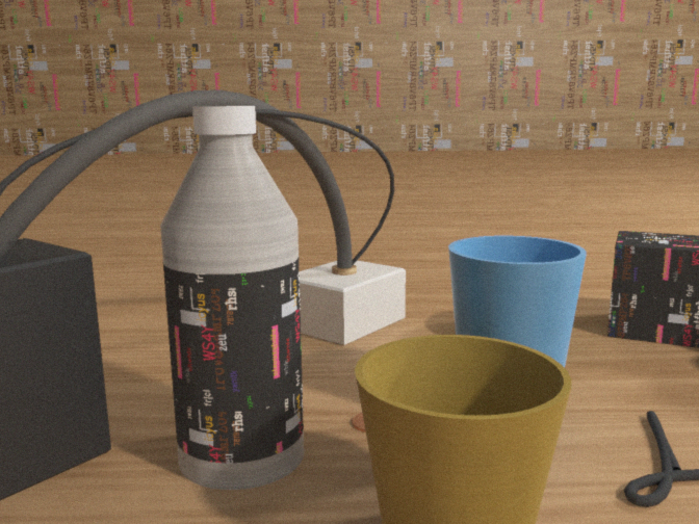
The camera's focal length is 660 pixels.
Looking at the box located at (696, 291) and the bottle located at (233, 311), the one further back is the box.
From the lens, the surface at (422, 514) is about 25.2 centimetres away.
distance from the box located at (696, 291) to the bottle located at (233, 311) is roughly 37.9 centimetres
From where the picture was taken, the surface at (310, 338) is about 54.9 centimetres away.
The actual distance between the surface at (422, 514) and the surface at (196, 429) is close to 13.2 centimetres.
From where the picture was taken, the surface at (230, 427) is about 32.5 centimetres away.
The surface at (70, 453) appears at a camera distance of 35.1 centimetres.
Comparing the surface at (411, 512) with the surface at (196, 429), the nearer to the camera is the surface at (411, 512).
